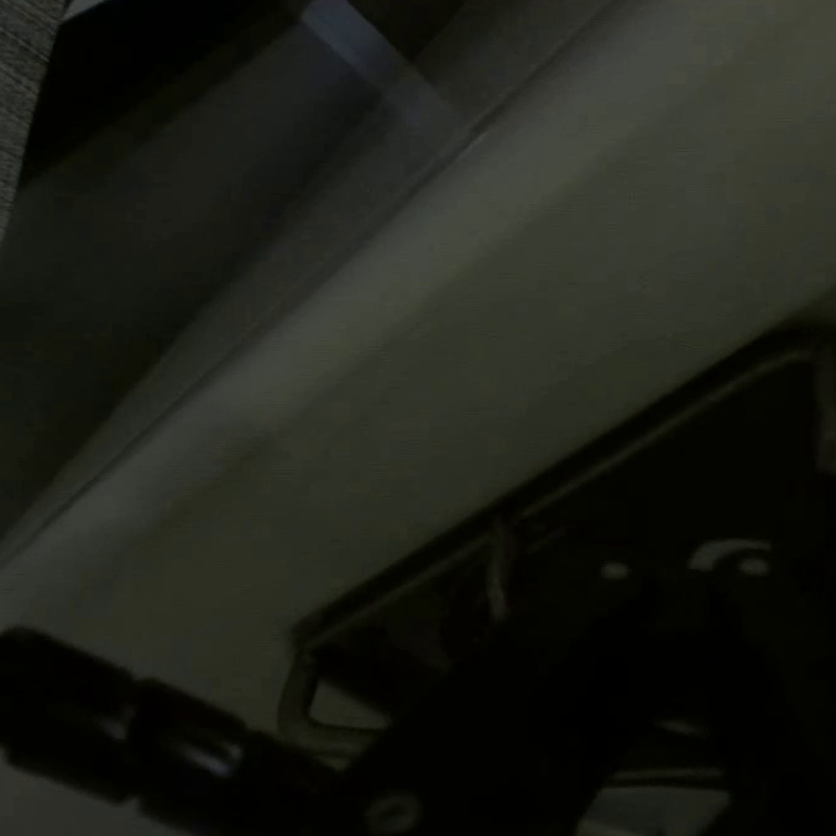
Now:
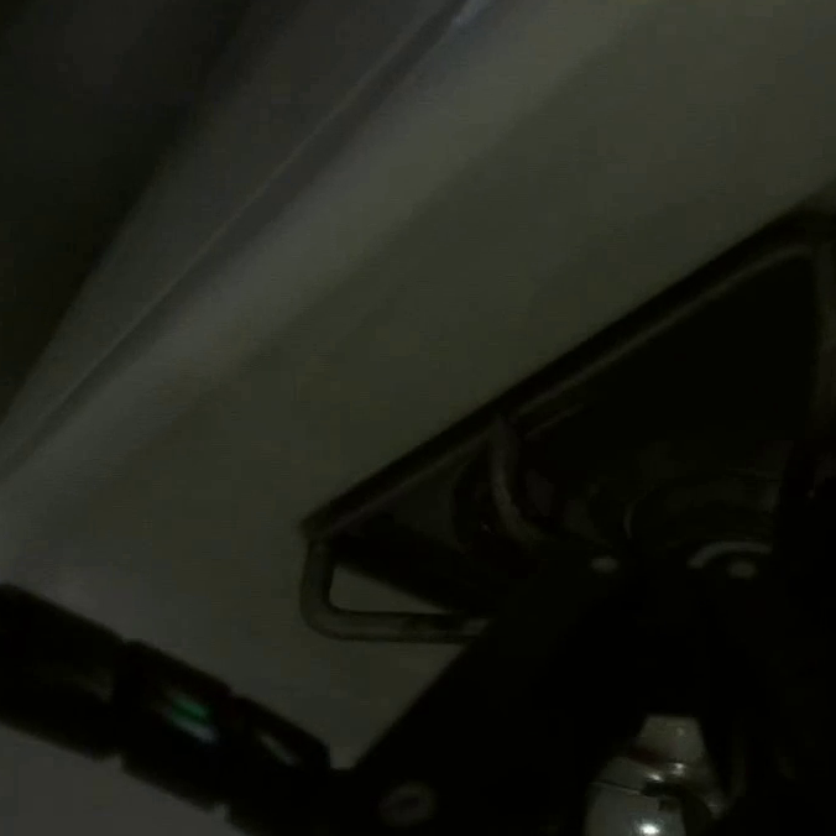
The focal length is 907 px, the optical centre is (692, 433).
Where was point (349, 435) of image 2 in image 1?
[349, 532]
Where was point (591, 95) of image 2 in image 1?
[610, 192]
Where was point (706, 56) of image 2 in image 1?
[718, 161]
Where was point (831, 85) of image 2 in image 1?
[833, 196]
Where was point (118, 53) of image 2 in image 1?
[189, 214]
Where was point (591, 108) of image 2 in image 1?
[609, 204]
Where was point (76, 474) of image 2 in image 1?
[72, 559]
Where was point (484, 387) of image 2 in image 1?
[487, 488]
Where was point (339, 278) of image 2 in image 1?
[358, 360]
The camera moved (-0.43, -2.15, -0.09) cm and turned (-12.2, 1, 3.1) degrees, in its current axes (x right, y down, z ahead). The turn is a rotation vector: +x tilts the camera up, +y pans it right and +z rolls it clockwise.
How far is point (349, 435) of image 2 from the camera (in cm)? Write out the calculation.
In image 1: (349, 532)
Lens distortion: small
Without the rotation = (349, 532) rotated by (12.2, -1, -3.1) degrees = (332, 357)
Parallax in y = 357 − 435 = -78 px
Pixels from centre = 357 − 433 = -76 px
Depth = (focal length × move down − pixels from centre × move ahead) / parallax = (907 × (-2.15) − (-76) × (-0.09)) / (-78) = (-1950.05 − 6.84) / (-78) = -1956.89 / (-78) = 25.1 cm
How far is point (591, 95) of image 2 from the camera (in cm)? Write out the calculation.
In image 1: (610, 192)
Lens distortion: small
Without the rotation = (610, 192) rotated by (12.2, -1, -3.1) degrees = (567, -25)
Parallax in y = -25 − 95 = -120 px
Pixels from centre = -25 − 433 = -458 px
Depth = (focal length × move down − pixels from centre × move ahead) / parallax = (907 × (-2.15) − (-458) × (-0.09)) / (-120) = (-1950.05 − 41.22) / (-120) = -1991.27 / (-120) = 16.6 cm
